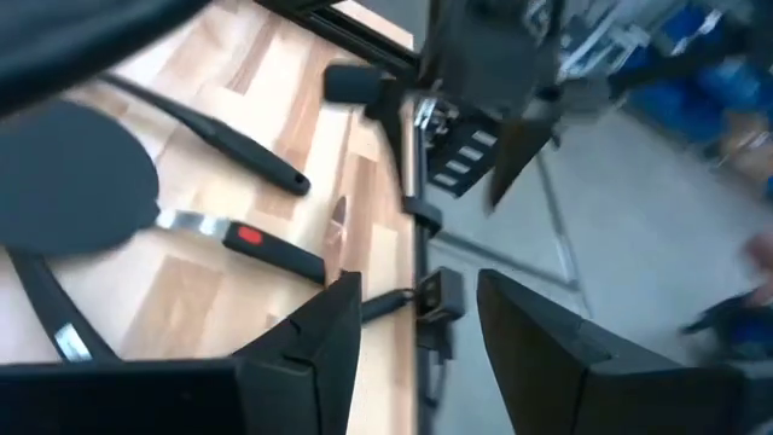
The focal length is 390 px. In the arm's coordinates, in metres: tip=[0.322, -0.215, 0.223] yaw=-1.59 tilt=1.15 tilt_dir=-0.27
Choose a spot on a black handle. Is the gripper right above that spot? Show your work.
Black handle: at (248, 241)
Going straight down, the gripper lands: below the picture
Offset right in the picture ~ -0.036 m
Offset up in the picture ~ 0.147 m
Picture right, in the arm's axes = (cos(yaw), sin(yaw)) = (cos(-1.59), sin(-1.59)) = (-0.019, -1.000)
Picture up, in the arm's axes = (-sin(yaw), cos(yaw)) = (1.000, -0.019)
Move = offset right * picture right + offset up * picture up = -0.036 * (-0.019, -1.000) + 0.147 * (1.000, -0.019) = (0.148, 0.033) m
New position = tip + move = (0.322, -0.215) + (0.148, 0.033) = (0.470, -0.182) m
Length of the move = sqrt(0.148**2 + 0.033**2) = 0.152 m
Lined up (within 0.02 m)? 0.152 >= 0.02, so no
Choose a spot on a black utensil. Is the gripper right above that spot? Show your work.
Black utensil: at (234, 144)
Going straight down, the gripper lands: below the picture
Offset right in the picture ~ -0.075 m
Offset up in the picture ~ 0.255 m
Picture right, in the arm's axes = (cos(yaw), sin(yaw)) = (cos(-1.59), sin(-1.59)) = (-0.019, -1.000)
Picture up, in the arm's axes = (-sin(yaw), cos(yaw)) = (1.000, -0.019)
Move = offset right * picture right + offset up * picture up = -0.075 * (-0.019, -1.000) + 0.255 * (1.000, -0.019) = (0.256, 0.070) m
New position = tip + move = (0.322, -0.215) + (0.256, 0.070) = (0.578, -0.145) m
Length of the move = sqrt(0.256**2 + 0.070**2) = 0.265 m
Lined up (within 0.02 m)? 0.265 >= 0.02, so no
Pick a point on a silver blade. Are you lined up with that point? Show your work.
Silver blade: at (175, 219)
Going straight down, the gripper lands: below the picture
Offset right in the picture ~ -0.096 m
Offset up in the picture ~ 0.164 m
Picture right, in the arm's axes = (cos(yaw), sin(yaw)) = (cos(-1.59), sin(-1.59)) = (-0.019, -1.000)
Picture up, in the arm's axes = (-sin(yaw), cos(yaw)) = (1.000, -0.019)
Move = offset right * picture right + offset up * picture up = -0.096 * (-0.019, -1.000) + 0.164 * (1.000, -0.019) = (0.166, 0.093) m
New position = tip + move = (0.322, -0.215) + (0.166, 0.093) = (0.488, -0.122) m
Length of the move = sqrt(0.166**2 + 0.093**2) = 0.190 m
Lined up (within 0.02 m)? 0.190 >= 0.02, so no
